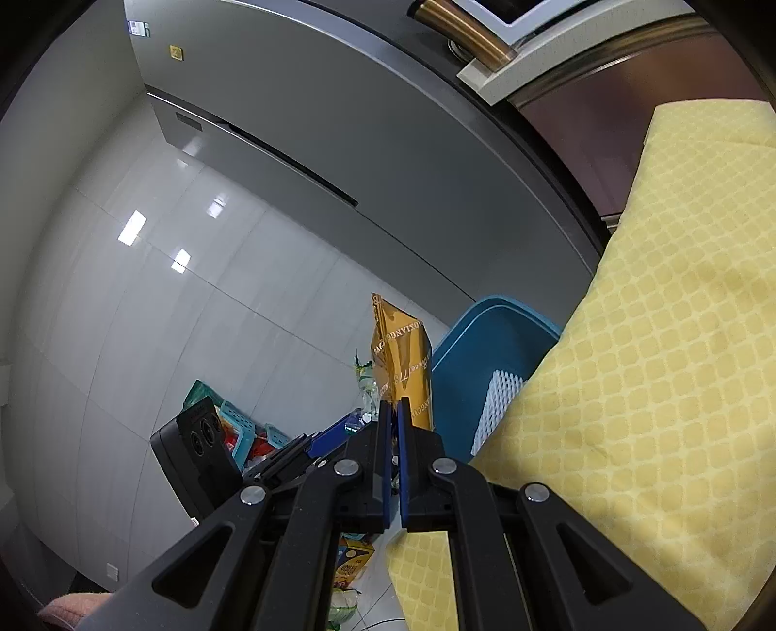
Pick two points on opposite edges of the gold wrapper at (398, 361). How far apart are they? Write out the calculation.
Actual size ≈ 2.6 cm
Opposite edges: (373, 362), (429, 361)
Size in the image = sqrt((429 - 373)^2 + (362 - 361)^2) = 56 px
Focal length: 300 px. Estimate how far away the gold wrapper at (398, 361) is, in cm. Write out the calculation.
Distance = focal length * actual size / size in the image = 300 * 2.6 / 56 = 13.9 cm
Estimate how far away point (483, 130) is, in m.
0.406
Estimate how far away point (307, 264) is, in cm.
121.7
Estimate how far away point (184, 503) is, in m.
0.135
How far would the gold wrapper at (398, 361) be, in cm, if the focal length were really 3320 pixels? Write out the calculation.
Distance = focal length * actual size / size in the image = 3320 * 2.6 / 56 = 154.1 cm
